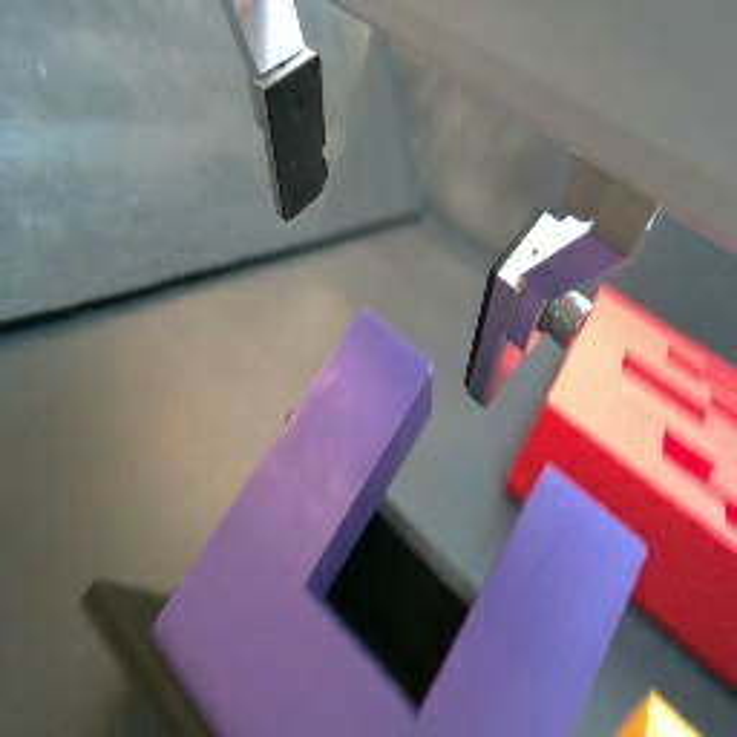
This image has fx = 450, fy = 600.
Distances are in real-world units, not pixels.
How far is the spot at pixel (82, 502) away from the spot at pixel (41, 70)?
20cm

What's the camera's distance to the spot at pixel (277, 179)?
15cm

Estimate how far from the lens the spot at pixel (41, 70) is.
25cm

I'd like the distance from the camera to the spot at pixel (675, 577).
23cm

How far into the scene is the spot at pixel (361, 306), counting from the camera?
37cm

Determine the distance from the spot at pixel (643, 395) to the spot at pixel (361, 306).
21cm

